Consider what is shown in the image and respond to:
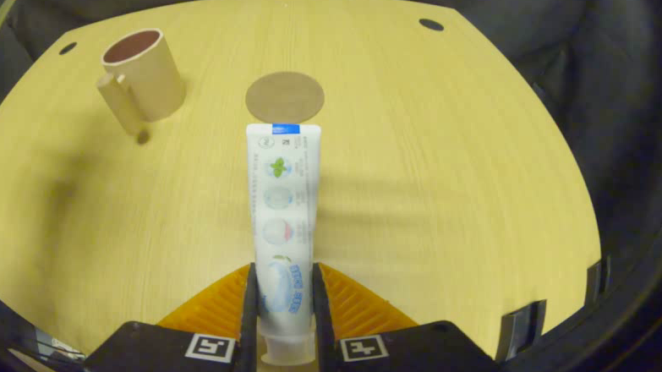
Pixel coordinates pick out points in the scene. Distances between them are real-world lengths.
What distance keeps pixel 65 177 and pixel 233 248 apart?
0.788ft

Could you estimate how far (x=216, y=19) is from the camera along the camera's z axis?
0.382 metres

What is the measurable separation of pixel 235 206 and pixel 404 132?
198mm

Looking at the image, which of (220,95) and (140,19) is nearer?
(220,95)

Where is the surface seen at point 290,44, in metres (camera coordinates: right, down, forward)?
(-0.055, -0.240, 0.352)

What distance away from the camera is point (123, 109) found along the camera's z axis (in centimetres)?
19.5

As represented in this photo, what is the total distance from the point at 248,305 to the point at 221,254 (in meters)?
0.118

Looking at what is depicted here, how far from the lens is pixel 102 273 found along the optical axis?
174 mm

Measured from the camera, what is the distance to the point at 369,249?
0.737 feet

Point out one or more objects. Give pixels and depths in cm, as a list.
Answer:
- coaster (285, 96): 29.7 cm
- toothpaste (282, 210): 11.7 cm

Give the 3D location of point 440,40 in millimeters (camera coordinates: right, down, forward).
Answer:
(219, -294, 408)

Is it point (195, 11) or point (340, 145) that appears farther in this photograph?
point (195, 11)

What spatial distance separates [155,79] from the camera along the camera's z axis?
8.53 inches

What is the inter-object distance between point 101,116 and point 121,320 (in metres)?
0.291

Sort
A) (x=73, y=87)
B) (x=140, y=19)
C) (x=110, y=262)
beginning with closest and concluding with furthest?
(x=110, y=262)
(x=73, y=87)
(x=140, y=19)

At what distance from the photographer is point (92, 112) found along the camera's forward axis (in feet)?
0.832

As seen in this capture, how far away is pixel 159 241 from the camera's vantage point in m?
0.201

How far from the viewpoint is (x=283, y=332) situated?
0.121 m
